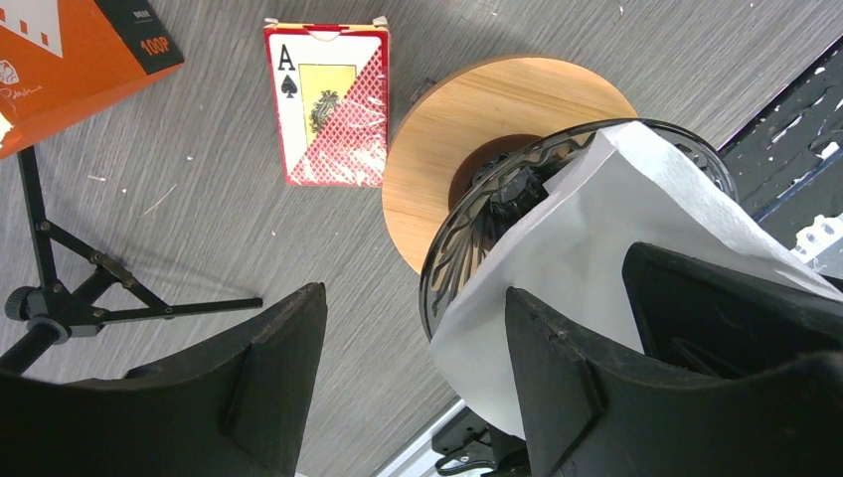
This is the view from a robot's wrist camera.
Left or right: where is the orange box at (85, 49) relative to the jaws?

Easy: left.

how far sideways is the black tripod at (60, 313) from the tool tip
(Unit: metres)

It's 0.219 metres left.

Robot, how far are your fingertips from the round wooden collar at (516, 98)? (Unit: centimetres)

Close to 8.8 centimetres.

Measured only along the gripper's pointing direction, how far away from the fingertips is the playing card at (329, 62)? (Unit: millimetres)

About 141 millimetres, forward only.

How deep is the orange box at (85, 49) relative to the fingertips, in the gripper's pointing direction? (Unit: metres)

0.095 metres ahead.

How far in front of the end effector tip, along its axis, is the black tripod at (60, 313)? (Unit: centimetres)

About 5.1 centimetres, forward only.

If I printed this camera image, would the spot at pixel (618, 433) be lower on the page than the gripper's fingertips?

Yes.

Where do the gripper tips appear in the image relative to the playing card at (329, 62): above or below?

The gripper tips appear below the playing card at (329, 62) in the image.

